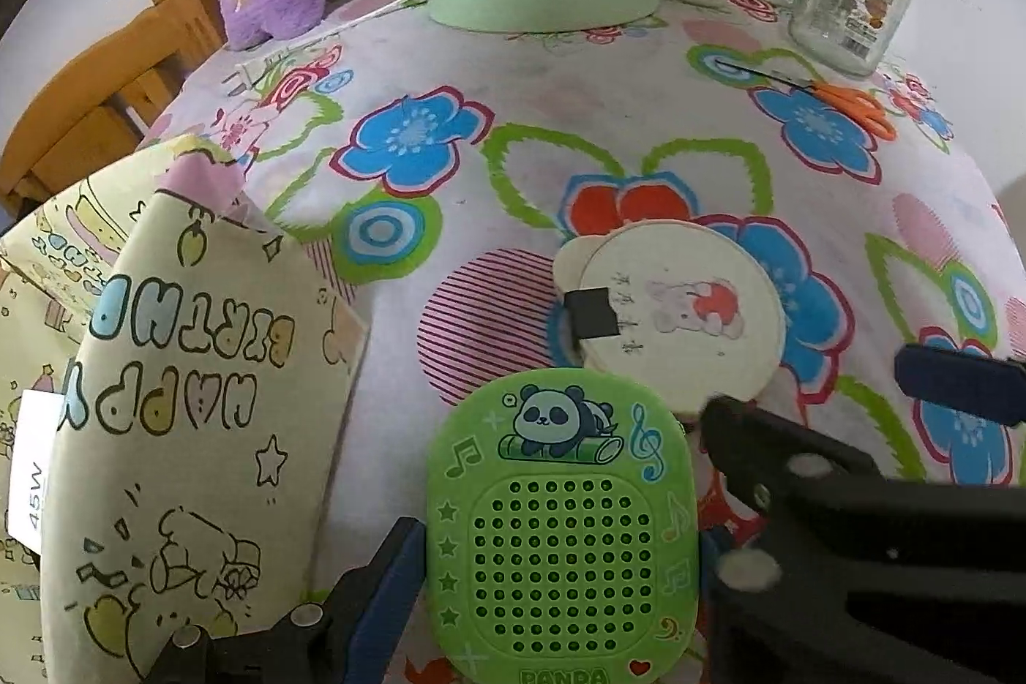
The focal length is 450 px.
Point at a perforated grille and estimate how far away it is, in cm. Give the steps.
Location: (563, 542)
Endpoints: (472, 568), (655, 562)
Size in pixels = √((655 - 472)² + (568 - 562)²) = 183 px
Actual size ≈ 4.7 cm
Depth = focal length × actual size / size in pixels = 450 × 4.7 / 183 = 11.6 cm
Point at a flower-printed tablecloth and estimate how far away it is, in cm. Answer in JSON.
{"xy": [627, 118], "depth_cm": 18.0}
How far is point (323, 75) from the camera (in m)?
0.204
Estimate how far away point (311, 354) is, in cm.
11.0
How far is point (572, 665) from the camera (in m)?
0.104
